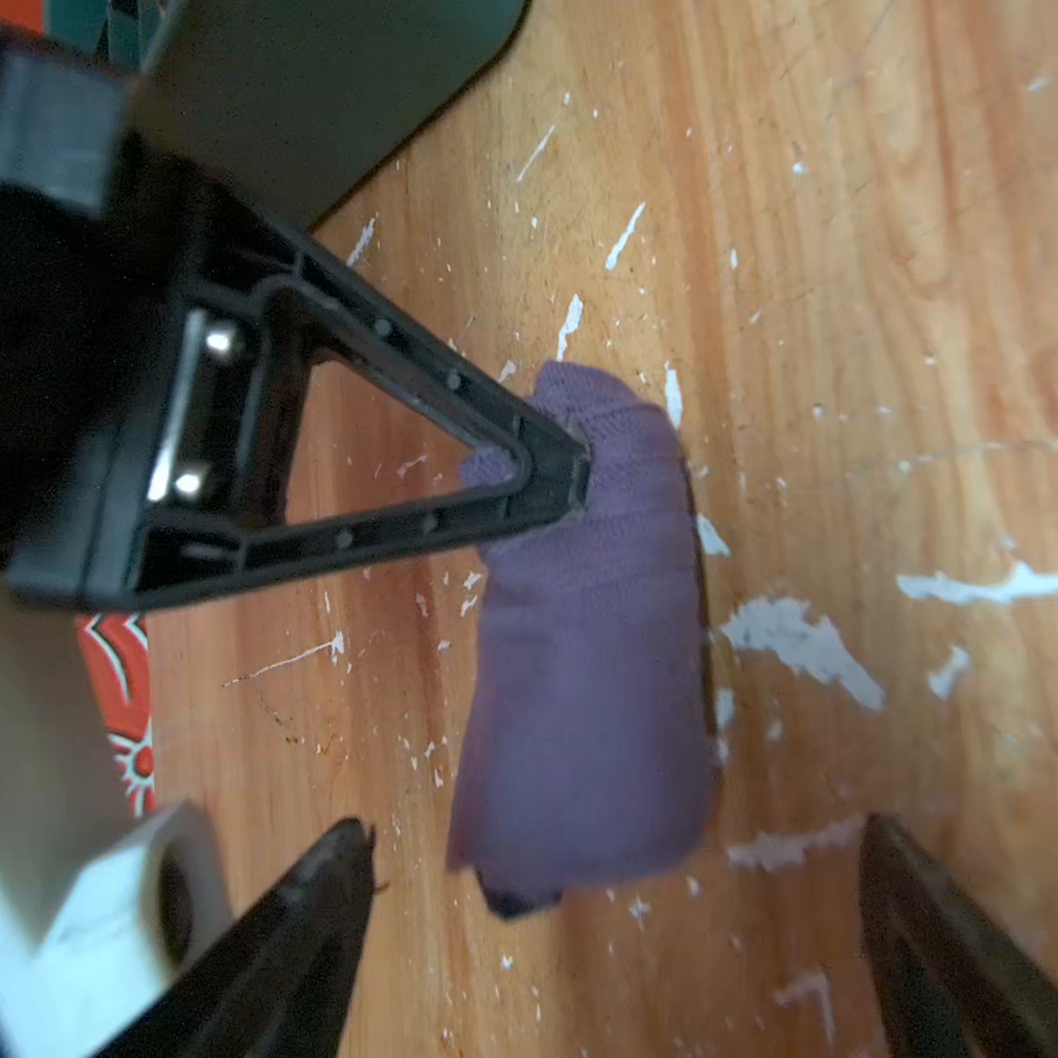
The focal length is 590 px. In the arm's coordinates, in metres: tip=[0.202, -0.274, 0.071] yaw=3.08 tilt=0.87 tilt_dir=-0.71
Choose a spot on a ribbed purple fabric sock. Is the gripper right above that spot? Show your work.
Ribbed purple fabric sock: at (594, 707)
Spot straight below the gripper: (779, 743)
Gap right in the picture ≈ -0.016 m
Gap up in the picture ≈ 0.014 m
Picture right, in the arm's axes = (cos(yaw), sin(yaw)) = (cos(3.08), sin(3.08)) = (-0.998, 0.062)
Picture up, in the arm's axes = (-sin(yaw), cos(yaw)) = (-0.062, -0.998)
Move = gap right × picture right + gap up × picture up = -0.016 × (-0.998, 0.062) + 0.014 × (-0.062, -0.998) = (0.015, -0.015) m
New position = tip + move = (0.202, -0.274) + (0.015, -0.015) = (0.217, -0.289) m
Distance to move = √(0.015² + (-0.015)²) = 0.021 m
Lined up (within 0.02 m)? 0.021 ≥ 0.02, so no
